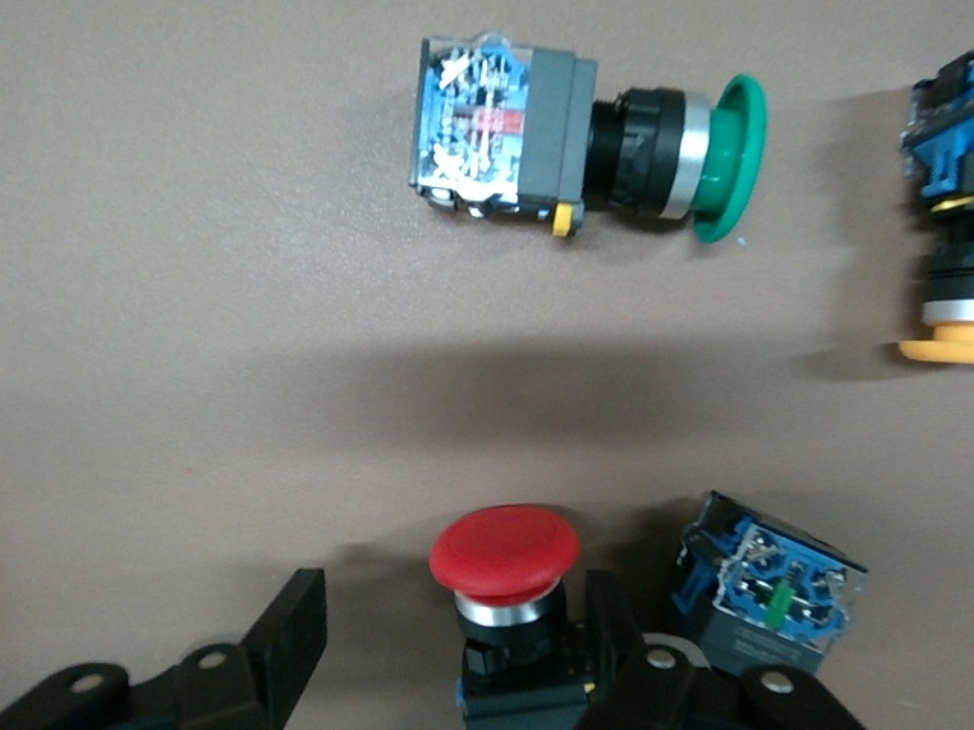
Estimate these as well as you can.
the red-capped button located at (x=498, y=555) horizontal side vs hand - Right.
